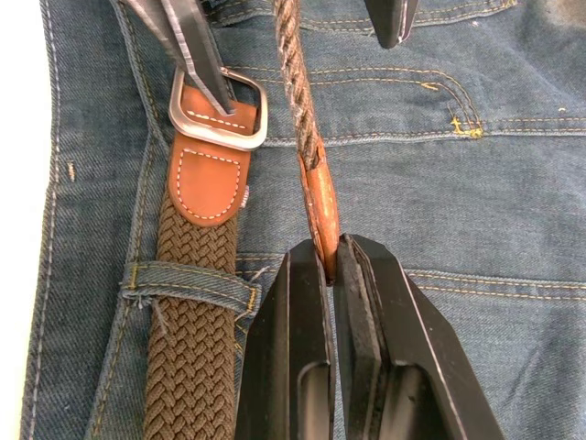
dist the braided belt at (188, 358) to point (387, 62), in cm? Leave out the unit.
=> 17.5
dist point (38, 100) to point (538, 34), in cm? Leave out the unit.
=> 28.4
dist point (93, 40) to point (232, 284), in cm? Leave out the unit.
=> 12.5
